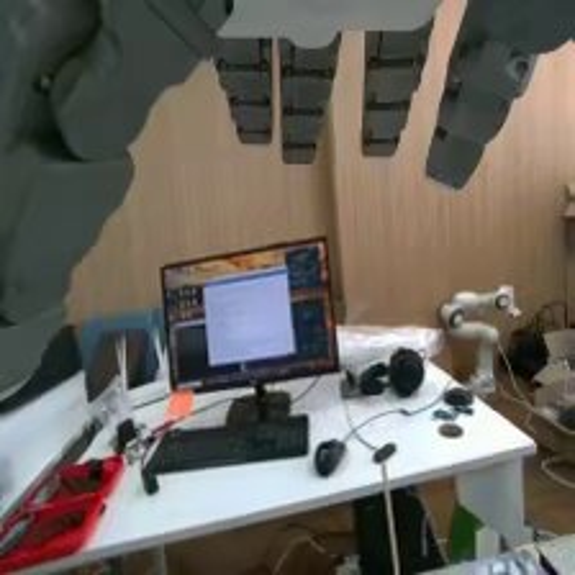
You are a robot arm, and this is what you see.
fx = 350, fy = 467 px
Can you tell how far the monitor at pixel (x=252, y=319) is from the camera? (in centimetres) I'd say 110 centimetres.
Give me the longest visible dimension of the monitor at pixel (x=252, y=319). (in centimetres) Probably 52 centimetres.
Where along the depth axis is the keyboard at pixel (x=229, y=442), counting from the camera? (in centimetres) Its depth is about 96 centimetres.
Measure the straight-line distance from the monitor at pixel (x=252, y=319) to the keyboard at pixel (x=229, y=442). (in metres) I get 0.28 metres.
